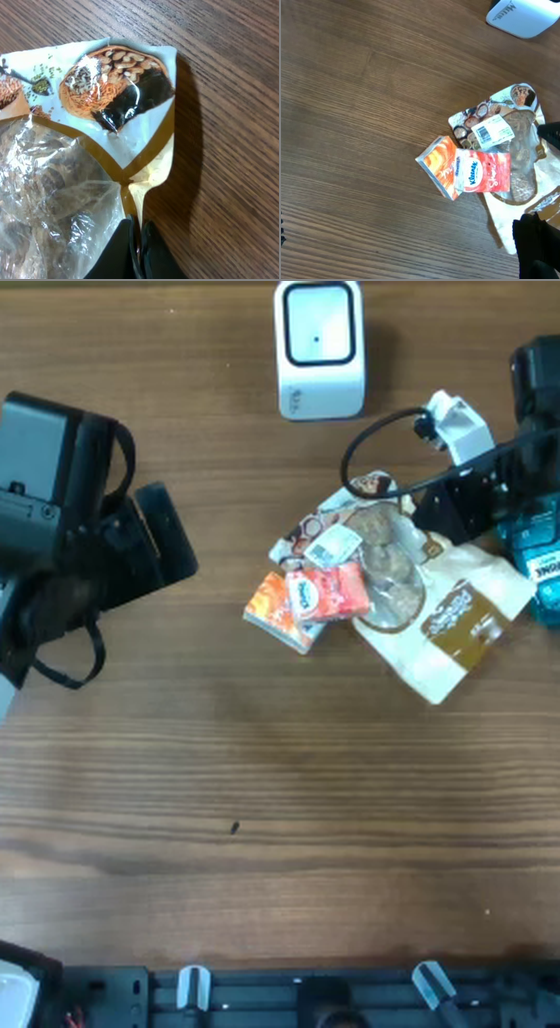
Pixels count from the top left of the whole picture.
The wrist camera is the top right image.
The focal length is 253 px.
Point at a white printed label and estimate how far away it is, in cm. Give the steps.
Position in the image: (493, 133)
Endpoints: (478, 140), (508, 124)
Apparent size = sqrt((508 - 478)^2 + (140 - 124)^2) = 34 px
Real size: about 4.9 cm
Distance from the camera = focal length * real size / apparent size = 253 * 4.9 / 34 = 36.5 cm
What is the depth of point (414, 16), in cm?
35.3
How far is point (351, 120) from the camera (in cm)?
32.9
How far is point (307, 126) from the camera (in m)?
0.316
